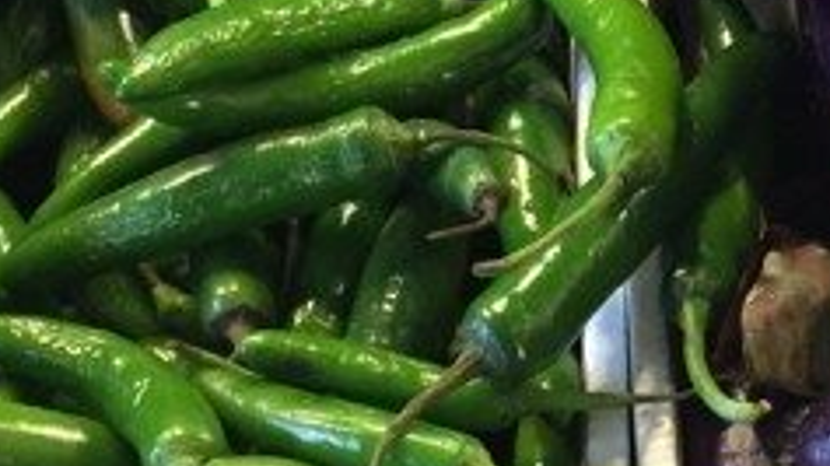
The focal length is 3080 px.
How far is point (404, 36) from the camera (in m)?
0.704
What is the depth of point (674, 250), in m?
0.689
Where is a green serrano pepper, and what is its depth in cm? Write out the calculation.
Position in the image: (225, 194)
Opposite edges: (1, 268), (450, 127)
Apparent size = sqrt((450 - 1)^2 + (268 - 127)^2) = 471 px
Real size: about 10.2 cm
Depth = focal length * real size / apparent size = 3080 * 10.2 / 471 = 66.7 cm
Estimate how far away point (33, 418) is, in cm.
64.6
